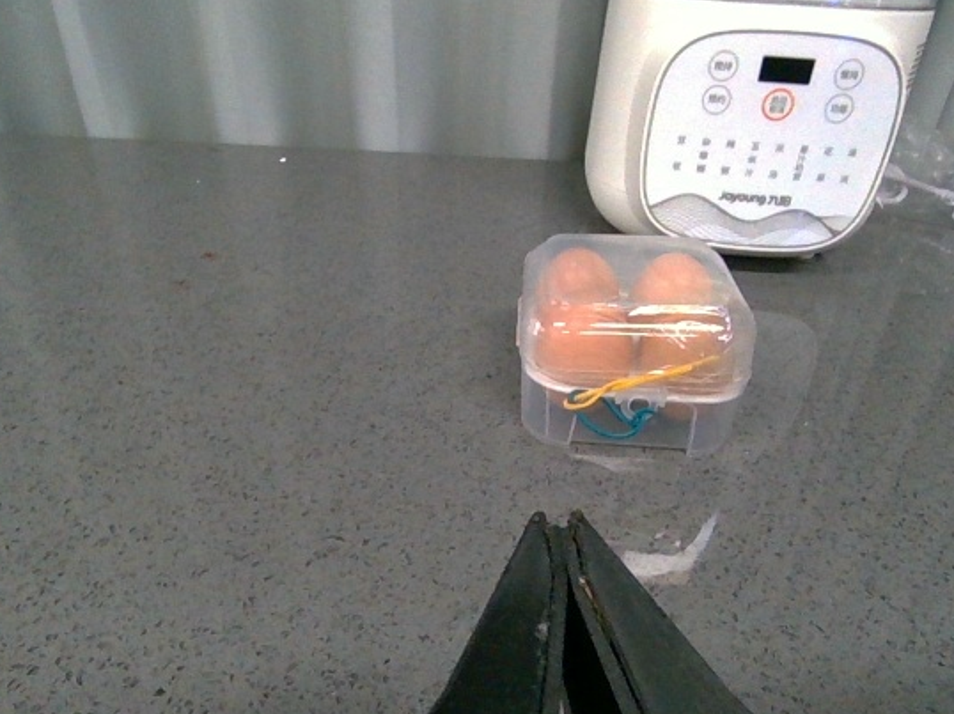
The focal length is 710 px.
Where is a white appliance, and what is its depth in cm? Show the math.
Position in the image: (758, 69)
Edges: (600, 66), (902, 113)
Apparent size = √((902 - 600)² + (113 - 66)²) = 306 px
True size ≈ 19.0 cm
Distance = focal length × true size / apparent size = 710 × 19.0 / 306 = 44.1 cm
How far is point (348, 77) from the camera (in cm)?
69.3
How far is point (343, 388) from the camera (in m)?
0.350
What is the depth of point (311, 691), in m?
0.211
